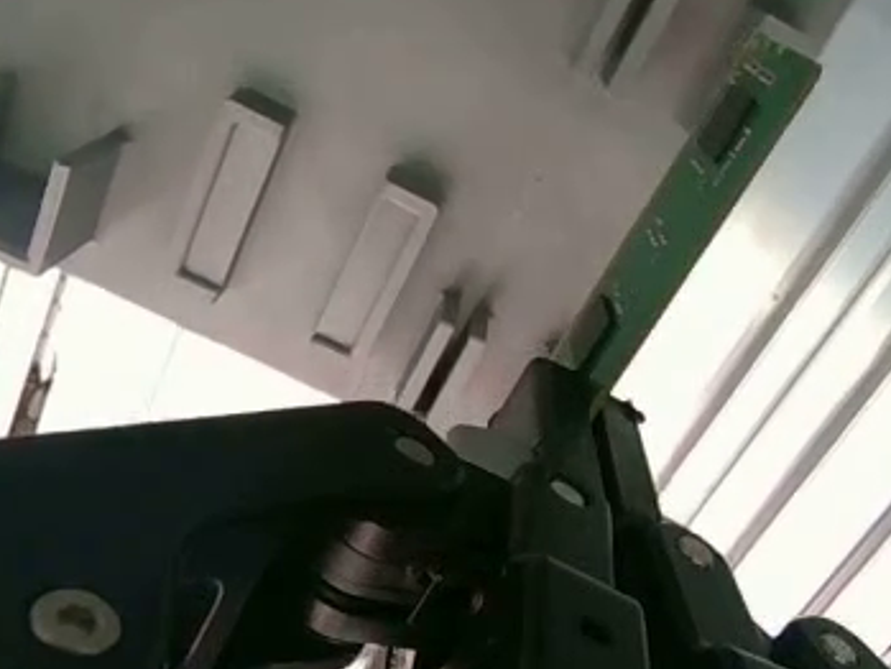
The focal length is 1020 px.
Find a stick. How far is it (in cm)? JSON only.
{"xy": [698, 187], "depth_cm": 16.5}
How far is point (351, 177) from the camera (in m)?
0.29
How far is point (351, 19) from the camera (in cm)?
26.9
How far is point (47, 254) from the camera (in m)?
0.27
